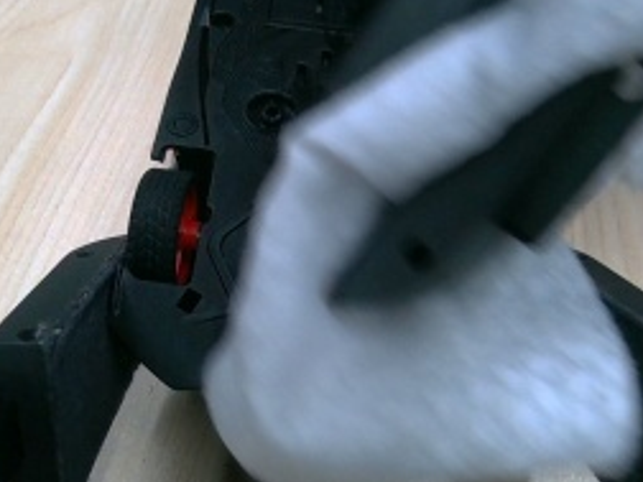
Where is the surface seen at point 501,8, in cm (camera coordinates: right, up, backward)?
(1.7, 2.2, -5.4)

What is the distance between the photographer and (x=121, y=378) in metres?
0.08

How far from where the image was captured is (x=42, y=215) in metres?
0.13

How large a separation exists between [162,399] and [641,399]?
0.08 m

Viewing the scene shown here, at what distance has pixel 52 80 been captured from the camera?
153mm

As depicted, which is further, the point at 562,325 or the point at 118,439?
the point at 118,439

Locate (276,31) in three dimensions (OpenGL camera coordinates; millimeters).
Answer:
(-8, 38, -99)

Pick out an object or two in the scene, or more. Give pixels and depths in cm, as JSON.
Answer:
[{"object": "wipe", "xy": [422, 363], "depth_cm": 5.6}, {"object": "red hub", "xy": [187, 235], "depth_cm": 8.1}, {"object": "black toy car", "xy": [243, 82], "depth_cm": 9.3}]

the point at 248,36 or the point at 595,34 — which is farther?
the point at 248,36

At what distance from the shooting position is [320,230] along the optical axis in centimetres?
5.7

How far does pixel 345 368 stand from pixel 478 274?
2.1 cm

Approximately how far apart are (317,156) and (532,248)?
33mm

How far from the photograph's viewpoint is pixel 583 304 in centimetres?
6.5

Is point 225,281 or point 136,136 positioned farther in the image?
point 136,136

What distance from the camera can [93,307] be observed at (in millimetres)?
72

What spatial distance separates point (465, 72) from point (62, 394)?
5.6 centimetres

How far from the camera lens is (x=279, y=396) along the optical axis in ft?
0.18

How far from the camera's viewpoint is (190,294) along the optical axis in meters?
0.08
